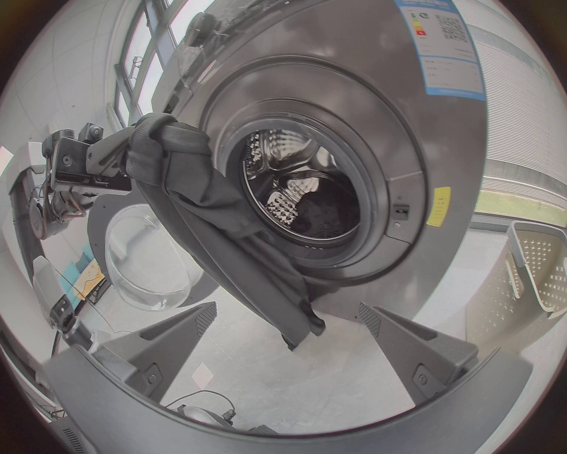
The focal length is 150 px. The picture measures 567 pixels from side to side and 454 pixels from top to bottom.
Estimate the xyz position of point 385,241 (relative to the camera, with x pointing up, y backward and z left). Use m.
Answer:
(-0.023, -0.211, -0.157)

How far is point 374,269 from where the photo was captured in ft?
0.843

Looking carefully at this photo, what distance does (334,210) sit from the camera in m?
0.431

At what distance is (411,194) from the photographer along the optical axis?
0.148 meters

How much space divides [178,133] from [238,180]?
0.247 m

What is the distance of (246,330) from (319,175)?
679 millimetres

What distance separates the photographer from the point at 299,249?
39.5 centimetres

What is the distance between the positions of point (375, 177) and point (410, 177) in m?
0.041

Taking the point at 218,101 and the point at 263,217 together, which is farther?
the point at 263,217

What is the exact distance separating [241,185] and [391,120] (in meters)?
0.337

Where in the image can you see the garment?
(237, 237)

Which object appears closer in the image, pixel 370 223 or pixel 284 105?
pixel 284 105

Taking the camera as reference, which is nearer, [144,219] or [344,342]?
[144,219]

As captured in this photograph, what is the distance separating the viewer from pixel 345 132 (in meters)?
0.151

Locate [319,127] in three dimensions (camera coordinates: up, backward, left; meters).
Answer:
(0.117, -0.159, -0.042)

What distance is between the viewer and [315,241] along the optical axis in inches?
15.75

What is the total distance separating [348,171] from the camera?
17.6cm

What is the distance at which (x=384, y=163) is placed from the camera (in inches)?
5.84
